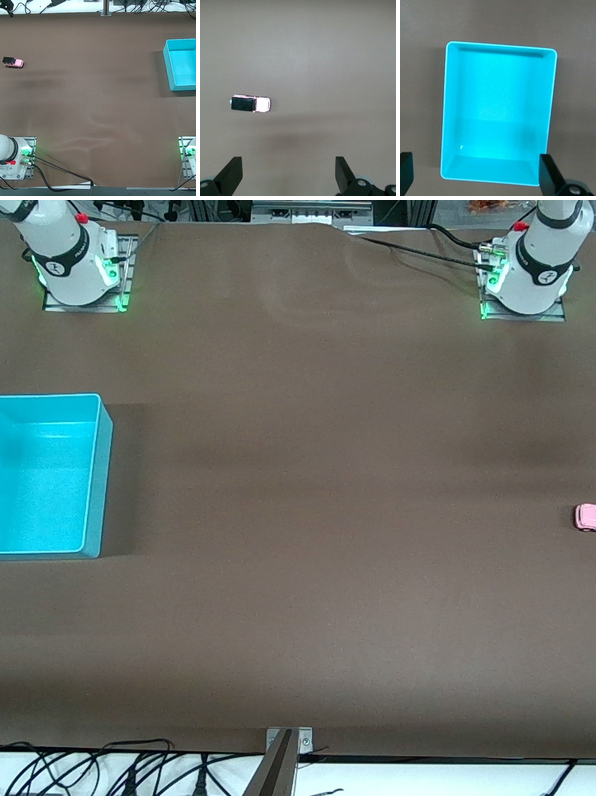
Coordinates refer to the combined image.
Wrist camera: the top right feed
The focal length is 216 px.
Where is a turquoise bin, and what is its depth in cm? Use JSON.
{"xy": [497, 113], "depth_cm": 58.7}
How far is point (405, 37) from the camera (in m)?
0.571
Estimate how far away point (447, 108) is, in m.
0.514
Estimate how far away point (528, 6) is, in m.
0.554
